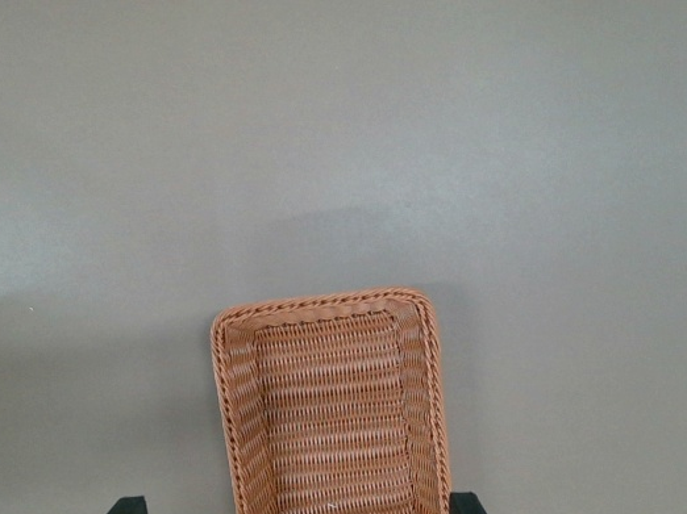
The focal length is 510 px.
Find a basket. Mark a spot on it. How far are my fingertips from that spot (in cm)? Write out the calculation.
Where the fingertips would meet: at (300, 502), depth ≈ 16.4 cm
Basket: at (328, 380), depth ≈ 60.8 cm
Forward = object depth - fingertip depth = 60.8 - 16.4 = 44.4 cm
Right of the fingertips ≈ 0.4 cm
Down from the fingertips ≈ 1.5 cm
Straight-line distance = sqrt(forward^2 + right^2 + down^2) = sqrt(44.4^2 + 0.4^2 + 1.5^2) = 44.4 cm
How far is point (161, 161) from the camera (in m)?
0.582
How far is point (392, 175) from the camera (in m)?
0.577
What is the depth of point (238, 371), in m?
0.586
